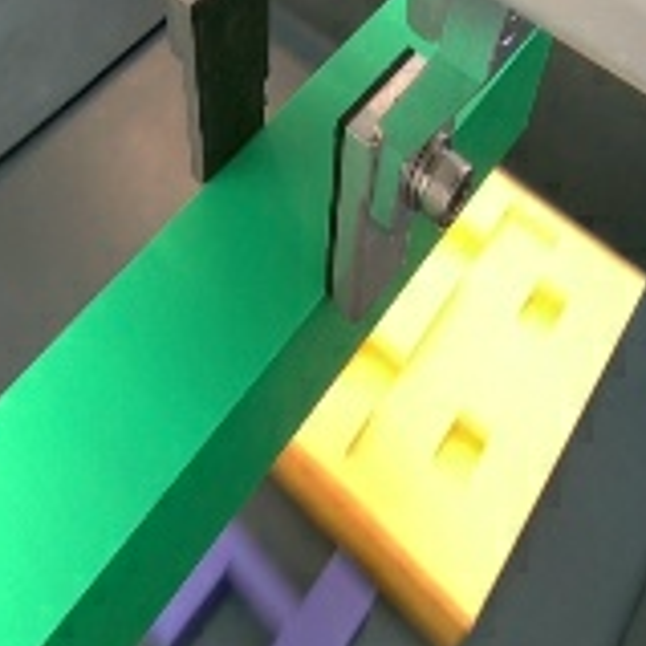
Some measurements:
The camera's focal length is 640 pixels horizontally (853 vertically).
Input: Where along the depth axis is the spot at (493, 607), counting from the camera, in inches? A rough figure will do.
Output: 16 inches
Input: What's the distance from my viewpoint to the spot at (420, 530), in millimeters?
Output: 365 millimeters
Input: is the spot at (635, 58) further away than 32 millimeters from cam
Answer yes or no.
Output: yes
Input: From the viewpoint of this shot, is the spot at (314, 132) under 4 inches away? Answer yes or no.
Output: no
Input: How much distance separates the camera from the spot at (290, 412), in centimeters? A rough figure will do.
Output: 17 centimeters
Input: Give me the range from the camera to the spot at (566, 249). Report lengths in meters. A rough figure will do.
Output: 0.46 meters
